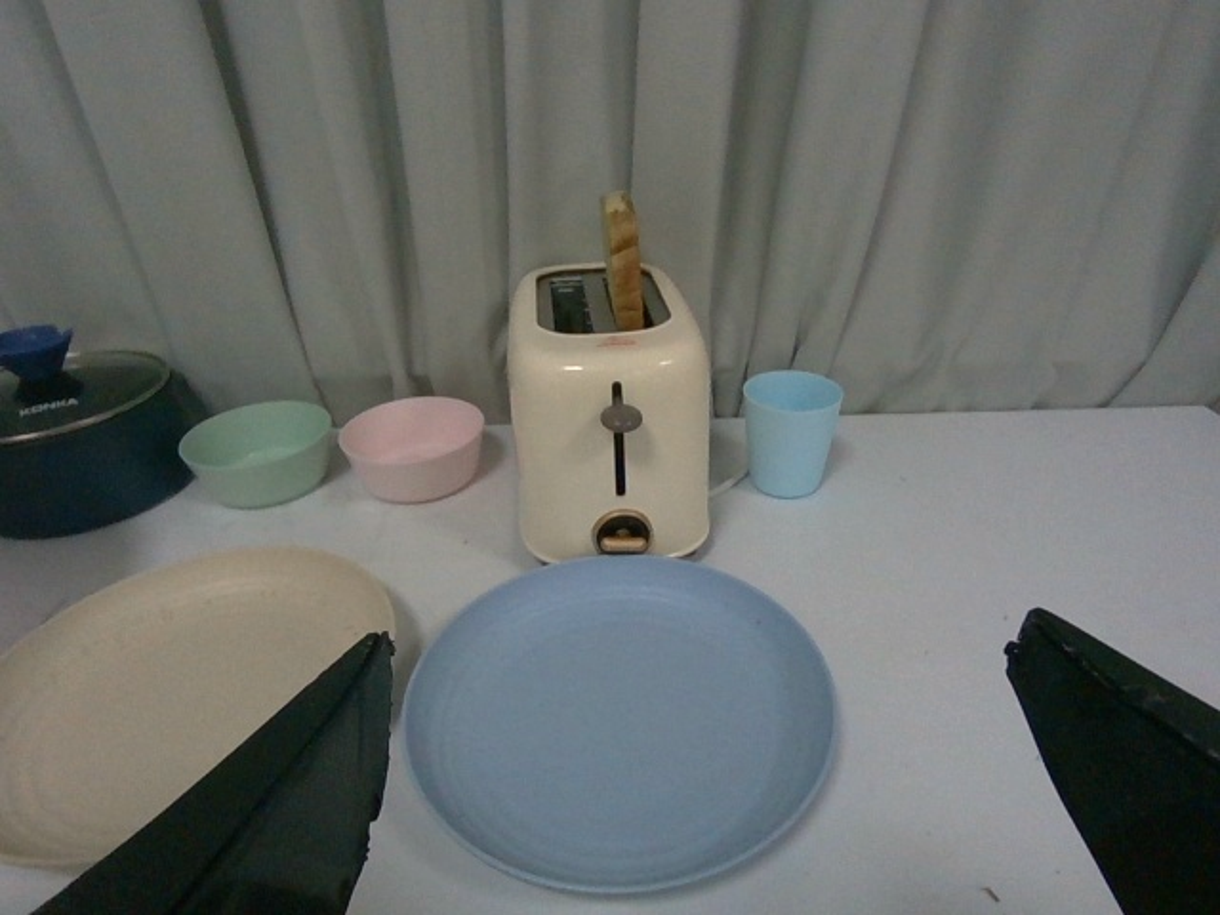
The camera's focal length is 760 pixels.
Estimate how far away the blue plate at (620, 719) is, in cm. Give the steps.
Actual size ≈ 22.0 cm
Edges: (403, 725), (833, 725)
Size in pixels = 833 − 403 = 430 px
Depth = focal length × actual size / size in pixels = 760 × 22.0 / 430 = 38.9 cm
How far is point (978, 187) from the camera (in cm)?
60.7
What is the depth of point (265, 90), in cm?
55.8
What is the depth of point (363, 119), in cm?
56.3
